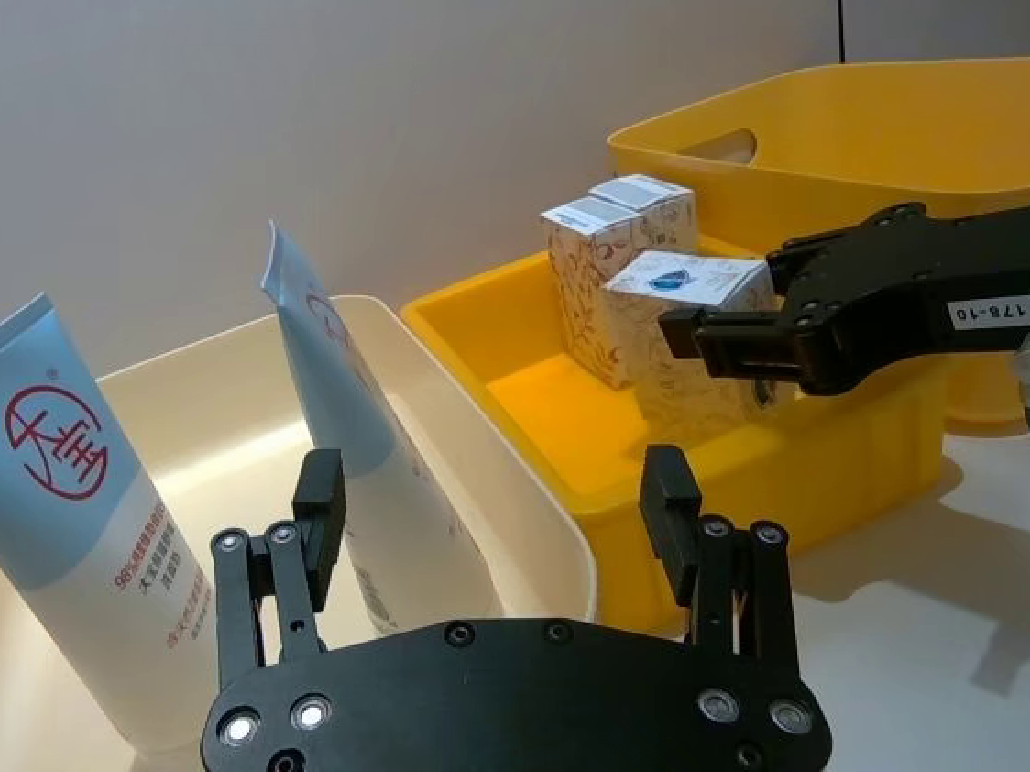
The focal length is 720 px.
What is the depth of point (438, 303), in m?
0.441
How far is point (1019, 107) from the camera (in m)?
0.425
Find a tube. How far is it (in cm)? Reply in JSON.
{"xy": [13, 428], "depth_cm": 20.7}
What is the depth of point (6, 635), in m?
0.349
